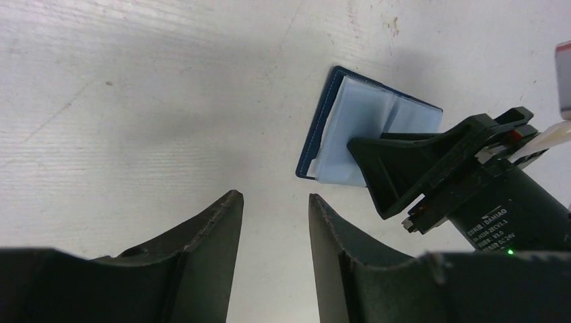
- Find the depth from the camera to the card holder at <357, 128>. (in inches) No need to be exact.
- approx. 11 inches
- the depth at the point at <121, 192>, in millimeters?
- approx. 212 millimeters
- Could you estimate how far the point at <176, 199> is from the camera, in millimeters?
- approx. 232 millimeters
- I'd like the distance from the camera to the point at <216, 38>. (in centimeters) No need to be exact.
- approx. 20 centimeters
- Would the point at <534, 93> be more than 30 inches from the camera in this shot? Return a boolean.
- false
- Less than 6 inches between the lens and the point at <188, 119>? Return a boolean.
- false
